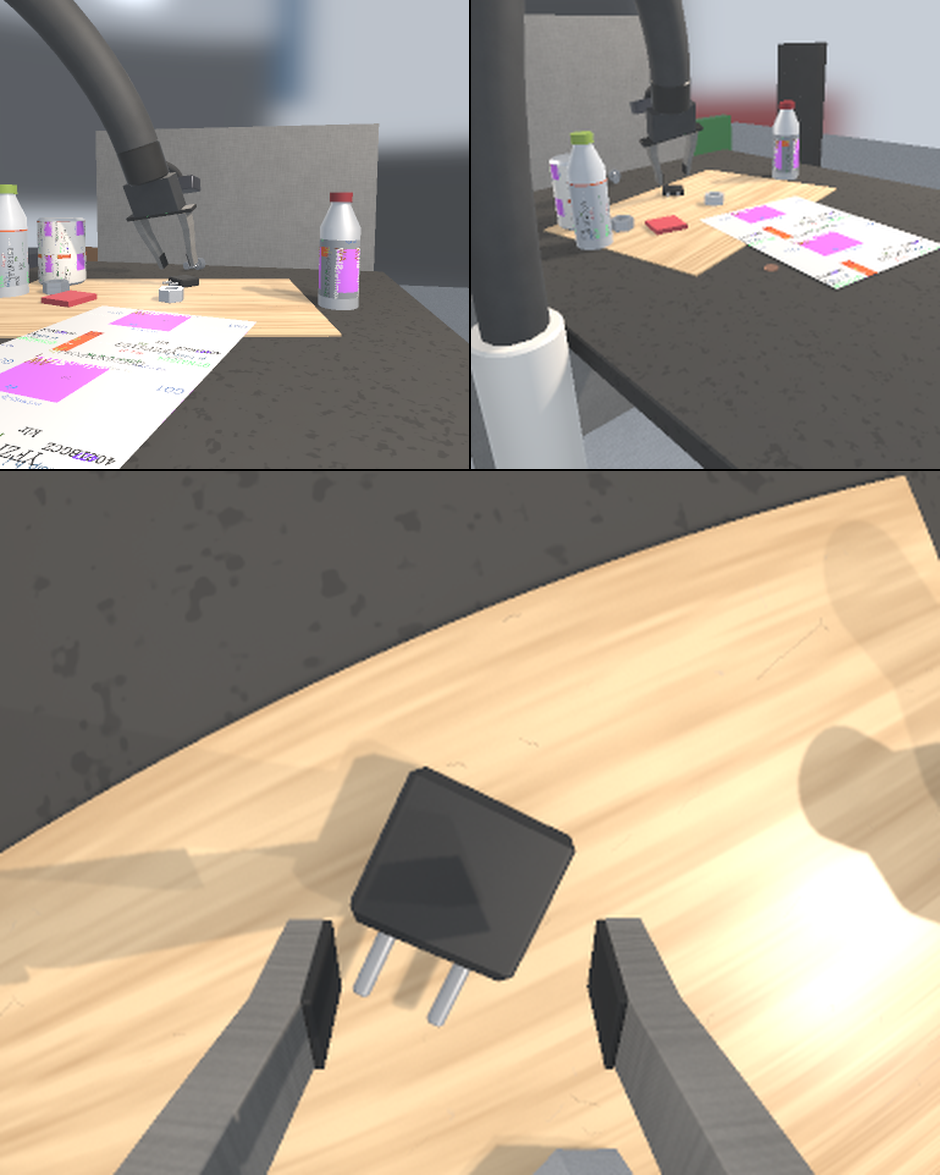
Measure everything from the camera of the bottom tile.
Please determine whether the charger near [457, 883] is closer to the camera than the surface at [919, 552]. yep
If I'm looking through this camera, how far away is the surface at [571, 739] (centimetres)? around 15.7 centimetres
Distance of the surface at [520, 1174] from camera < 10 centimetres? nope
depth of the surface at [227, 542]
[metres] around 0.141 metres
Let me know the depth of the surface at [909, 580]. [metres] around 0.169 metres
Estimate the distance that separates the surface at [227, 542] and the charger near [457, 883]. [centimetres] around 9.7 centimetres
